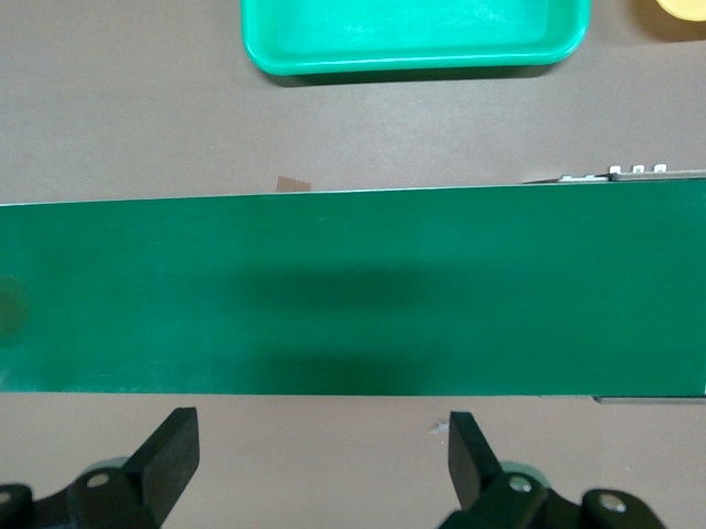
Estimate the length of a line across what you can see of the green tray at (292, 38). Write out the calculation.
Physical span ≈ 24.8 cm
Edge pixels: (243, 37), (581, 37)
Apparent span = 581 − 243 = 338 px
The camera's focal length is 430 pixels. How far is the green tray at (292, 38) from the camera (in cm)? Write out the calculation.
Distance = focal length × physical span / apparent span = 430 × 24.8 / 338 = 31.6 cm
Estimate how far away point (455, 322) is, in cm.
29.9
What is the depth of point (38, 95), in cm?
37.0
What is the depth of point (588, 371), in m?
0.297
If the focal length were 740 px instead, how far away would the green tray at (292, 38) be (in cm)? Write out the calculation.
Distance = focal length × physical span / apparent span = 740 × 24.8 / 338 = 54.3 cm
